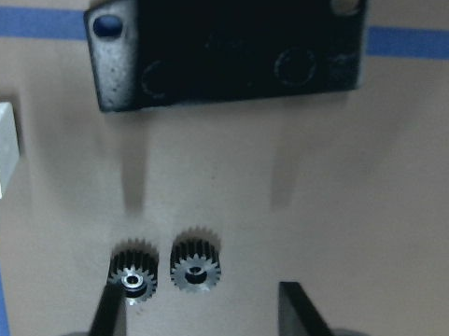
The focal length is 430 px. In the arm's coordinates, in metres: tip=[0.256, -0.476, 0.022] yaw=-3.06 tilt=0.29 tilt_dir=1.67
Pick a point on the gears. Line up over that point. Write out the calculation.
Gears: pixel (195, 264)
Going straight down, the gripper lands at: (197, 265)
Error right in the picture ≈ -0.001 m
Error up in the picture ≈ 0.000 m
Picture right, in the arm's axes = (cos(yaw), sin(yaw)) = (cos(-3.06), sin(-3.06)) = (-0.997, -0.082)
Picture up, in the arm's axes = (-sin(yaw), cos(yaw)) = (0.082, -0.997)
Move = error right · picture right + error up · picture up = -0.001 · (-0.997, -0.082) + 0.000 · (0.082, -0.997) = (0.001, 0.000) m
Goal = tip + move = (0.256, -0.476) + (0.001, 0.000) = (0.257, -0.476) m
Length of the move = √(0.001² + 0.000²) = 0.001 m
Lined up before the move (within 0.02 m)? 0.001 < 0.02, so yes
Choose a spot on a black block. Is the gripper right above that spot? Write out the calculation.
Black block: pixel (230, 41)
Going straight down, the gripper lands at: (197, 265)
Error right in the picture ≈ 0.011 m
Error up in the picture ≈ 0.092 m
Picture right, in the arm's axes = (cos(yaw), sin(yaw)) = (cos(-3.06), sin(-3.06)) = (-0.997, -0.082)
Picture up, in the arm's axes = (-sin(yaw), cos(yaw)) = (0.082, -0.997)
Move = error right · picture right + error up · picture up = 0.011 · (-0.997, -0.082) + 0.092 · (0.082, -0.997) = (-0.003, -0.093) m
Goal = tip + move = (0.256, -0.476) + (-0.003, -0.093) = (0.253, -0.569) m
Length of the move = √((-0.003)² + (-0.093)²) = 0.093 m
Lined up (within 0.02 m)? 0.093 ≥ 0.02, so no
